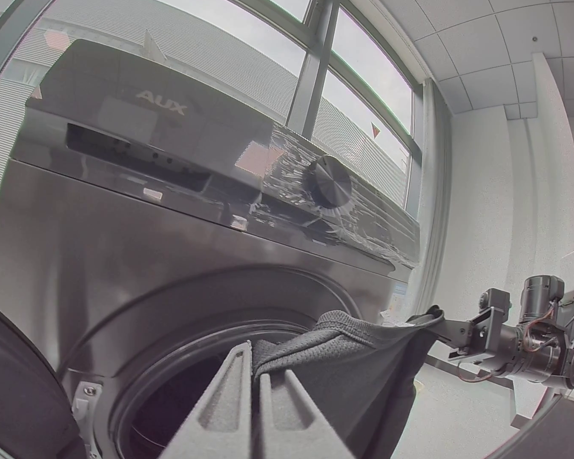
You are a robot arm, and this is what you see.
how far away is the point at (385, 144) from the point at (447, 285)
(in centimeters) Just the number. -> 147.4
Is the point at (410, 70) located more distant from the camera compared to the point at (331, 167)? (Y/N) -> Y.
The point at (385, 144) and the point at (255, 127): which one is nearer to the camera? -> point at (255, 127)
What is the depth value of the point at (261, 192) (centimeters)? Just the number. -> 19.3
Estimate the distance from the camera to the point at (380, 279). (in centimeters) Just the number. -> 33.5
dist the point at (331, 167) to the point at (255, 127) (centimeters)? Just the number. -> 9.2
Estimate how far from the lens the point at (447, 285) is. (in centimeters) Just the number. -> 194.2
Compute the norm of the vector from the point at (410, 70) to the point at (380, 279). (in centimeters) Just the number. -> 271.4
